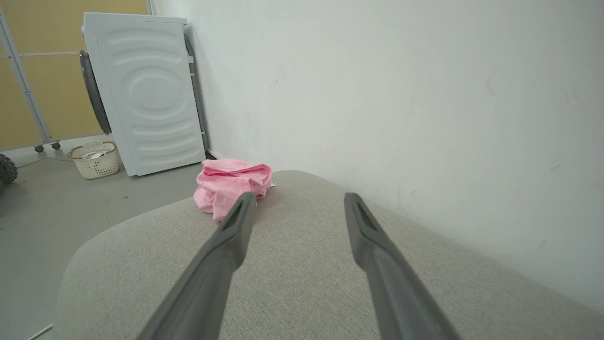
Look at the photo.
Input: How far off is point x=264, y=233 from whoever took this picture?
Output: Roughly 363 mm from the viewpoint.
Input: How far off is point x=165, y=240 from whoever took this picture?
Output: Roughly 364 mm from the viewpoint.
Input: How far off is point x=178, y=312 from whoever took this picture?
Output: Roughly 61 mm from the viewpoint.
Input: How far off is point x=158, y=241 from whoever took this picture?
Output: Roughly 364 mm from the viewpoint.
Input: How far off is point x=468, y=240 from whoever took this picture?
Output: Roughly 463 mm from the viewpoint.
